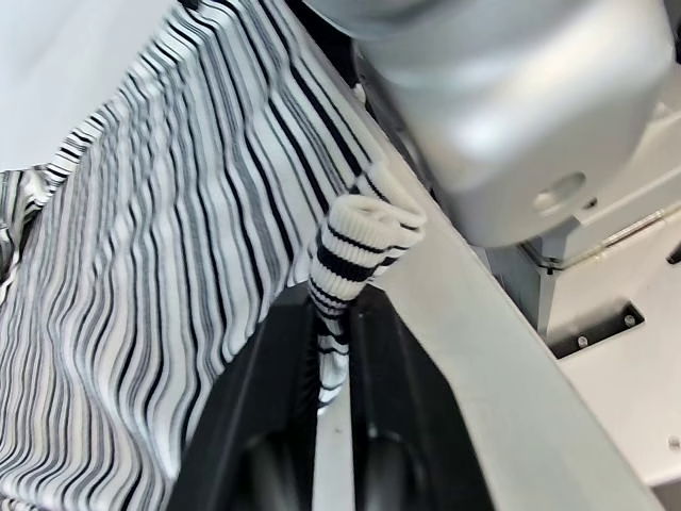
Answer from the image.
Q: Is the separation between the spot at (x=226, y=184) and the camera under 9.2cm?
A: no
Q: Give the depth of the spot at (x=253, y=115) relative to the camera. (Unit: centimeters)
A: About 17.3cm.
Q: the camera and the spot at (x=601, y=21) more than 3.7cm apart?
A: yes
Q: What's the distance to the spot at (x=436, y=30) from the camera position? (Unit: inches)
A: Roughly 3.7in from the viewpoint.
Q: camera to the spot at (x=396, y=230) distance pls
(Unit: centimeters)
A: 7.0cm from the camera.
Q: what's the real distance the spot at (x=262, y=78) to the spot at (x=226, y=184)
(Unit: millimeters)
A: Just about 70mm.
